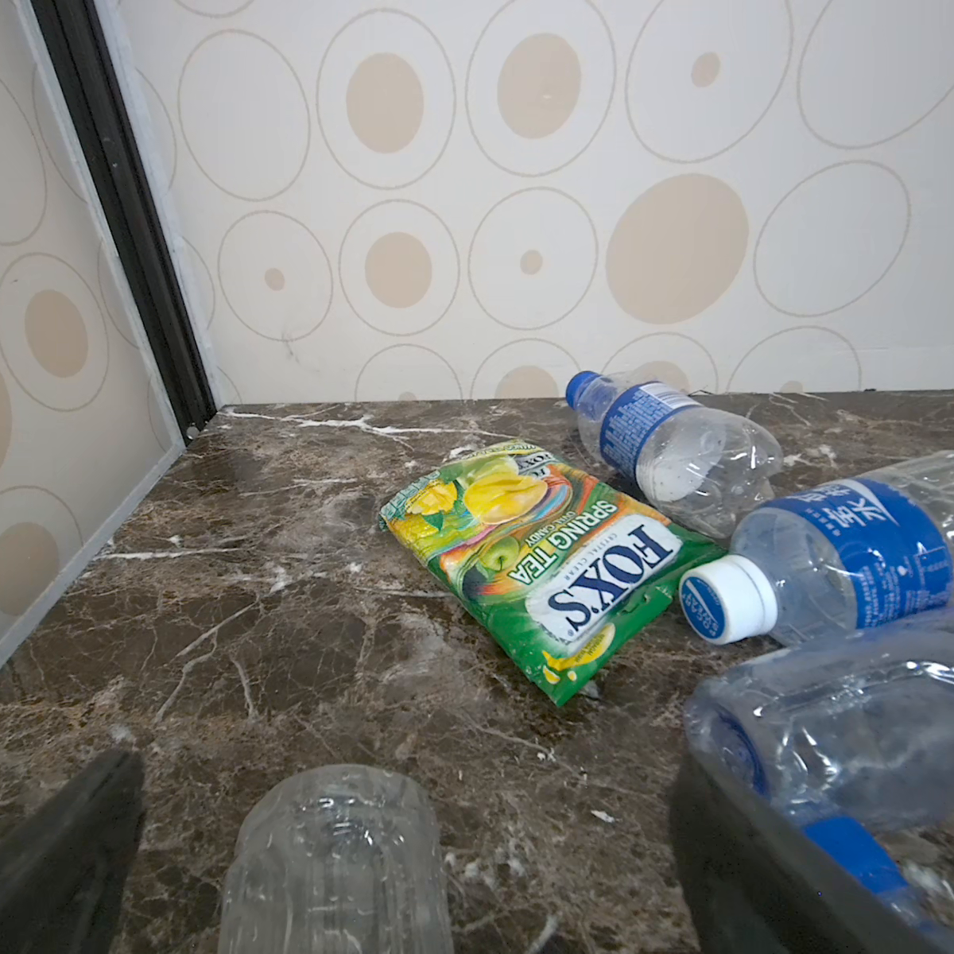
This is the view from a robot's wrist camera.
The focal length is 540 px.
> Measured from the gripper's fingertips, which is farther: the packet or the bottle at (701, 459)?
The bottle.
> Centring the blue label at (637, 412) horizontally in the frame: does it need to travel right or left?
Left.
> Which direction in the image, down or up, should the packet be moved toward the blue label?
Up.
